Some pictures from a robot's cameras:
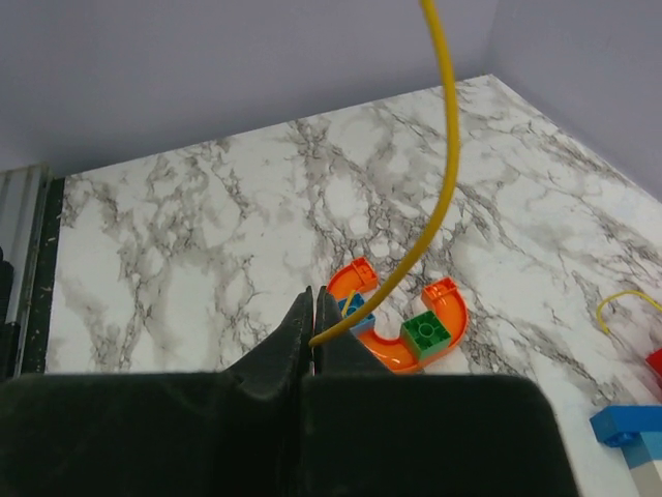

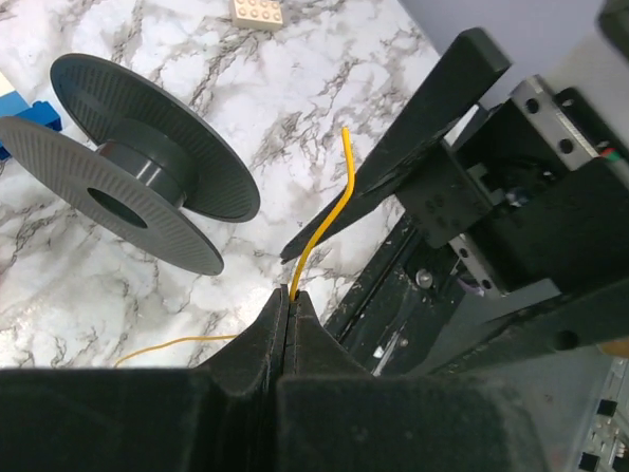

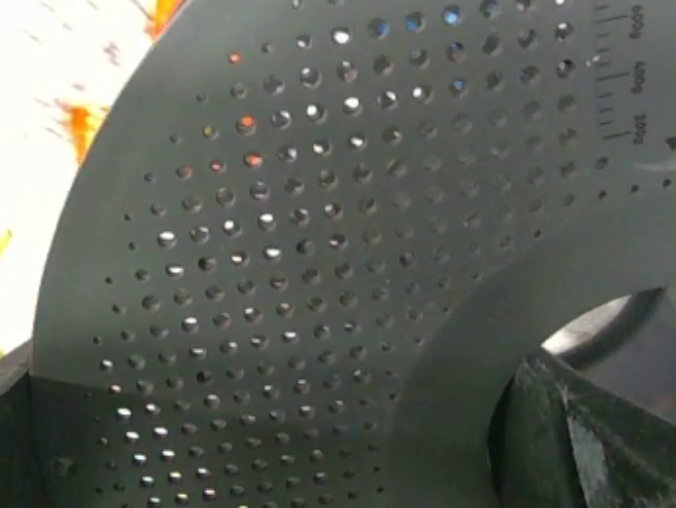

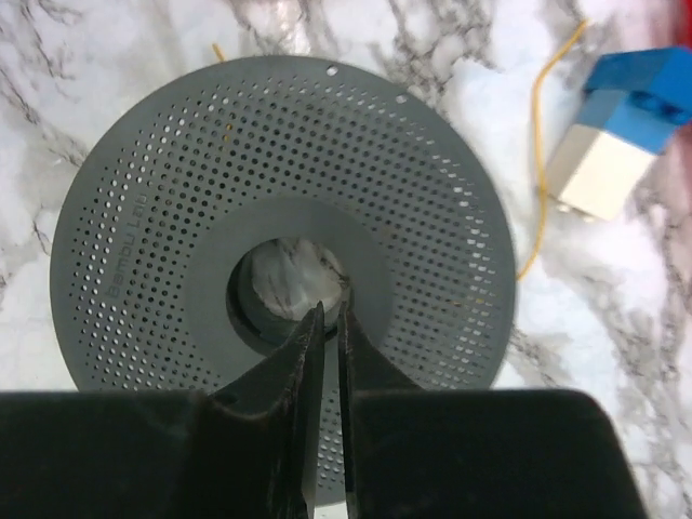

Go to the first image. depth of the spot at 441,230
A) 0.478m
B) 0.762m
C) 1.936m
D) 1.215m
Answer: A
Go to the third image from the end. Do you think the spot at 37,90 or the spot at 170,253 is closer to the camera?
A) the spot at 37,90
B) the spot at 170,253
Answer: B
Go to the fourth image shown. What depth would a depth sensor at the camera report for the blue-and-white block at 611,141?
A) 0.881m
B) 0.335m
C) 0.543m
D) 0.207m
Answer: D
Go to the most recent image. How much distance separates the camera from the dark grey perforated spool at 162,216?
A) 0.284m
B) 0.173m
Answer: B
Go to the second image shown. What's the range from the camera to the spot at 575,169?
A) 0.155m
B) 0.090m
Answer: A
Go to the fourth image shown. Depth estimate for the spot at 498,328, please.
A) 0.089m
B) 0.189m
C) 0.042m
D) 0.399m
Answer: B
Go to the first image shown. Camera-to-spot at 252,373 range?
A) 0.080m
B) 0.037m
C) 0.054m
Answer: A
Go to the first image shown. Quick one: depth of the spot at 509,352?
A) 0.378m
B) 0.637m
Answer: A
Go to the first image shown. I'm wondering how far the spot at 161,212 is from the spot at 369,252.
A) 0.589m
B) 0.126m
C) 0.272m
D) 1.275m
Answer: C
